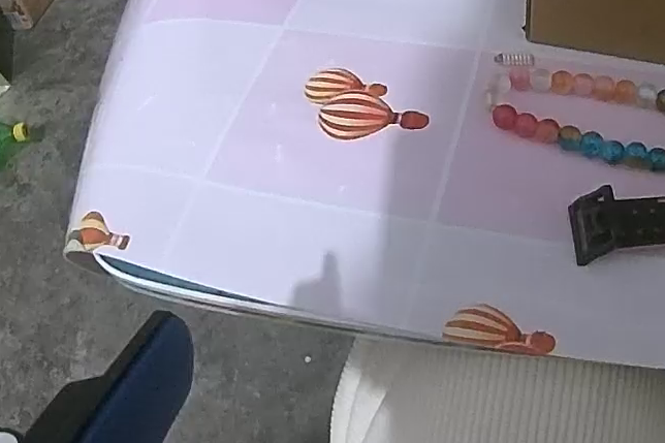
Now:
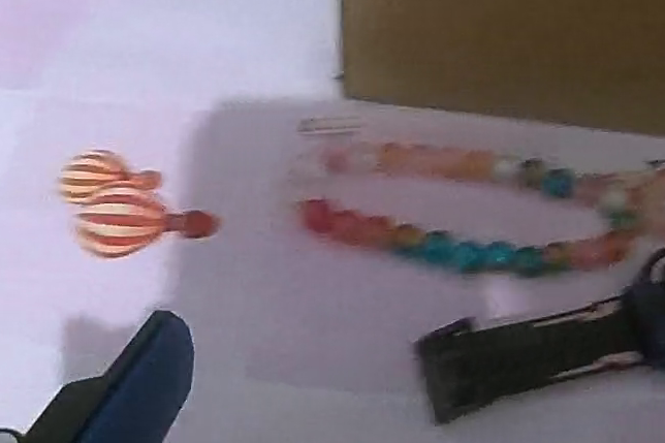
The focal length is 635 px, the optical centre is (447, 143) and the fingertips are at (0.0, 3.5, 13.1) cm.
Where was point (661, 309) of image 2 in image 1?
out of view
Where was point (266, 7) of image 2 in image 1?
out of view
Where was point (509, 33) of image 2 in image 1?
out of view
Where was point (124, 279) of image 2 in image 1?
[356, 154]
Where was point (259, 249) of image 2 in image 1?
[457, 138]
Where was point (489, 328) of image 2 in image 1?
[622, 199]
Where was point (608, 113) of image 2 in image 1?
out of view
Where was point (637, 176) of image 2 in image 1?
out of view
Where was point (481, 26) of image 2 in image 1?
out of view
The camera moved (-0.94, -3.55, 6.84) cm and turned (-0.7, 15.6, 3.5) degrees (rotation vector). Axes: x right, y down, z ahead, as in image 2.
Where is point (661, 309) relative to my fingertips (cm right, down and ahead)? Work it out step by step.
In image 1: out of view, so can't triangulate
Depth ~ 17.3 cm
Right of the camera ~ 6.2 cm
Down from the camera ~ 4.8 cm
Offset = (right, down, depth) - fingertips = (6.2, 4.8, 17.3) - (0.0, 3.5, 13.1) = (6.2, 1.3, 4.2) cm
If I closed now, would that point be between the fingertips? no
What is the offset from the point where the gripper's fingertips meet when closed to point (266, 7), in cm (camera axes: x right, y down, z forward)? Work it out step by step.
In image 1: out of view, so can't triangulate
Depth ~ 24.7 cm
Right of the camera ~ -7.3 cm
Down from the camera ~ -5.5 cm
Offset = (right, down, depth) - fingertips = (-7.3, -5.5, 24.7) - (0.0, 3.5, 13.1) = (-7.3, -9.0, 11.6) cm
If I closed now, would that point be between the fingertips? no
